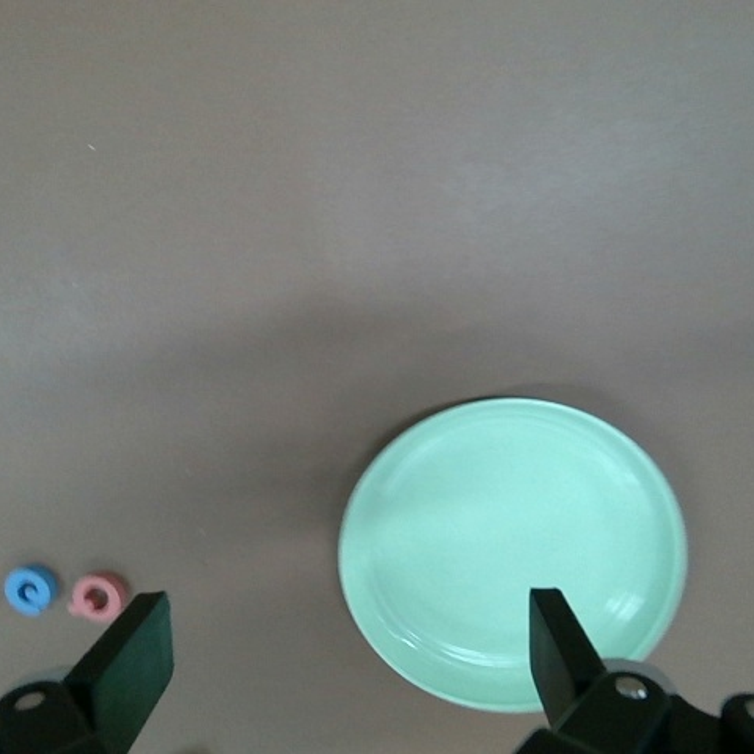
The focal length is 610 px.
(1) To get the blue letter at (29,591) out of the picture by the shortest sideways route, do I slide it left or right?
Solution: left
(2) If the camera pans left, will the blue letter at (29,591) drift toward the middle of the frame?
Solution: yes
